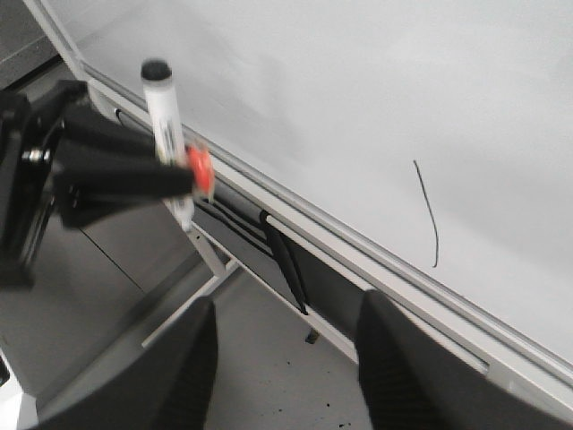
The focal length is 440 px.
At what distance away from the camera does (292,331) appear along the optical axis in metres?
1.264

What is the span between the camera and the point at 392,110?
0.798 ft

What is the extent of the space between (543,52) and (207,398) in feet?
0.543

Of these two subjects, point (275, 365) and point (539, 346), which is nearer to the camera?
point (539, 346)

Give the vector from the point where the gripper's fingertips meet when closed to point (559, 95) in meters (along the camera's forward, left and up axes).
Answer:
(0.055, -0.104, 0.075)

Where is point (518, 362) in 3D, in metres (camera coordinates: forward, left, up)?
(0.335, -0.173, -0.118)

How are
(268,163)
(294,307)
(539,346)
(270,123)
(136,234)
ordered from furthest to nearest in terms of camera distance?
(136,234)
(294,307)
(268,163)
(270,123)
(539,346)

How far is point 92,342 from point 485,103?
1.317 m

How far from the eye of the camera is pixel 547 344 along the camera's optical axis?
289mm

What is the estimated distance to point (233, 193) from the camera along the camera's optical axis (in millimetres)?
581

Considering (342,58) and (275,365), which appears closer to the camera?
(342,58)

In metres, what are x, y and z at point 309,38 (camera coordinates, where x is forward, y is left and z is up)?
(0.253, -0.011, 0.096)

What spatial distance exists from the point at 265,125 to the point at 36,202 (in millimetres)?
193

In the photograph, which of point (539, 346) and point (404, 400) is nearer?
point (404, 400)

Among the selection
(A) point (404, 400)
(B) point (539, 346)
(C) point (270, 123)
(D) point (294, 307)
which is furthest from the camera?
(D) point (294, 307)

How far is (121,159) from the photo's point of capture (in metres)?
0.240

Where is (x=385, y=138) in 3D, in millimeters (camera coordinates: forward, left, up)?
(264, -57, 40)

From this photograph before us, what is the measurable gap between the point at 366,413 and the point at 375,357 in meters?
1.105

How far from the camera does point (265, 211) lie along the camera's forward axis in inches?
21.83

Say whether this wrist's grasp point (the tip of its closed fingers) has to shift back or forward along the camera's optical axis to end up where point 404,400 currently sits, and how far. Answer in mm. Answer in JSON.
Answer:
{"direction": "back", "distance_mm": 39}

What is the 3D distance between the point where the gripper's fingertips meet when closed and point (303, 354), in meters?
1.162

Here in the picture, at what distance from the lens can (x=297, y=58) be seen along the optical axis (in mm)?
273

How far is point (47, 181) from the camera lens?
225 mm

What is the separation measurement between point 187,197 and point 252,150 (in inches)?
6.72

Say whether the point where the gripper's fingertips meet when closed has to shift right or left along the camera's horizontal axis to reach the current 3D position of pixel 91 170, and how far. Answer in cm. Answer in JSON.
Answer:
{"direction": "left", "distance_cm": 10.4}

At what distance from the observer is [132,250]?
1172 millimetres

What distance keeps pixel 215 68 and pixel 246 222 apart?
29.2cm
